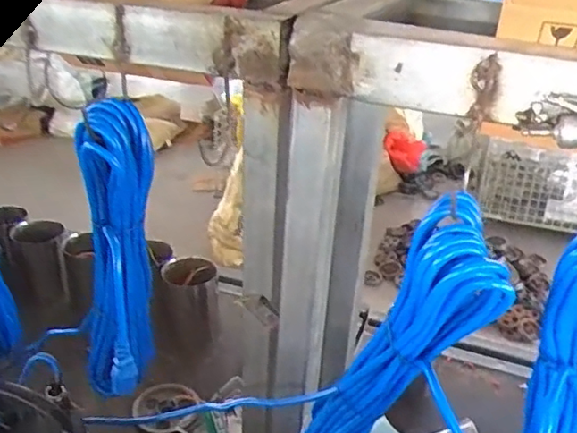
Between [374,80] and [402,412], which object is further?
[402,412]

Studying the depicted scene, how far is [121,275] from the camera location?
63.0 centimetres

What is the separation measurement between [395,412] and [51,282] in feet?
2.804

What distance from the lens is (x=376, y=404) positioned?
1.831 ft

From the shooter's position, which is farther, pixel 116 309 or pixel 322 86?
pixel 116 309

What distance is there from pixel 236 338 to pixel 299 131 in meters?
0.949

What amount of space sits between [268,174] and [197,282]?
786 millimetres

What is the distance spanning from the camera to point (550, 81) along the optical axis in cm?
42.8

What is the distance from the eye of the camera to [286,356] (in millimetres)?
651

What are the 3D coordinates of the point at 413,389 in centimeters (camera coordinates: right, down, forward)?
(26.0, 36.1, 121.9)

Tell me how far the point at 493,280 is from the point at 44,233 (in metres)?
1.209

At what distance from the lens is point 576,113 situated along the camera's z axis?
42.7cm

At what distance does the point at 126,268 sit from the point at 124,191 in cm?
8.6

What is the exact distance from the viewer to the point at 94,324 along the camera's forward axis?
675 mm

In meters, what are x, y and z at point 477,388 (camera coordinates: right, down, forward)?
(0.407, 0.371, 1.259)

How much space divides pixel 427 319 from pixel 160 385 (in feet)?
2.747

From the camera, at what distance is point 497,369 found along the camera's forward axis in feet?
4.203

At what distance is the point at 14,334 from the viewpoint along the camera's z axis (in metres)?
0.803

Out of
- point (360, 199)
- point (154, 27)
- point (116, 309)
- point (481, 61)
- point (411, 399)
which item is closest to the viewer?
point (481, 61)

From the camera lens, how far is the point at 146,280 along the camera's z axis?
0.666 meters

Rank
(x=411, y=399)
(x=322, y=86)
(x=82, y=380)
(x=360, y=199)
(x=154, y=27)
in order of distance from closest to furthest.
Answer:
(x=322, y=86), (x=154, y=27), (x=360, y=199), (x=82, y=380), (x=411, y=399)

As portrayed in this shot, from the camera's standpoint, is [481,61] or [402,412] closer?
[481,61]

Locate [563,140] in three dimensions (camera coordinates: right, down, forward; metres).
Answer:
(0.198, -0.055, 0.422)
